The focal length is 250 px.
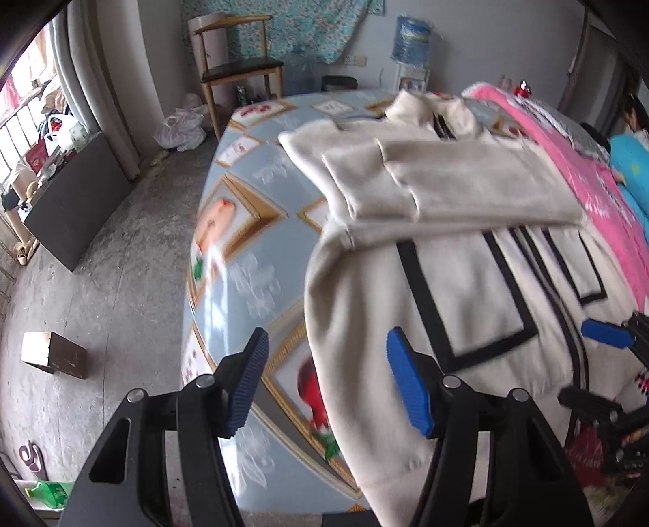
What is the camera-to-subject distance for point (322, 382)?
158 millimetres

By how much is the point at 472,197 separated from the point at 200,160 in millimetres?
1273

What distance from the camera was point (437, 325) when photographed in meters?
0.177

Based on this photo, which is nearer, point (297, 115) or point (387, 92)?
point (297, 115)

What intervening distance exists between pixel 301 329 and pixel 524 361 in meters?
0.193

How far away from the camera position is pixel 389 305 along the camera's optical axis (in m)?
0.186

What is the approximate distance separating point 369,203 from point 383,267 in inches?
2.29

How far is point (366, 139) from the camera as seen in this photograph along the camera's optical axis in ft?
0.973

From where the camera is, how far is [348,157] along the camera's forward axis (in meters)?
0.254

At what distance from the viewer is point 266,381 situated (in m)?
0.161

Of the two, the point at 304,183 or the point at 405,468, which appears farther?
the point at 304,183

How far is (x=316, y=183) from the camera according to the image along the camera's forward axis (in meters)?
0.253

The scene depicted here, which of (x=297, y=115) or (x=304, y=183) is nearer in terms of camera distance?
(x=304, y=183)

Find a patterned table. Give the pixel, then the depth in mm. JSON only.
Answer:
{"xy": [243, 226], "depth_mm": 235}

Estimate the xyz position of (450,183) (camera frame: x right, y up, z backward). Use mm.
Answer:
(157, 112, -269)

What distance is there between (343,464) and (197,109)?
5.491 ft

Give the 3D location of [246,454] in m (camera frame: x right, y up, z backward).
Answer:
(-0.054, -0.126, -0.132)

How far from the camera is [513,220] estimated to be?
232 mm
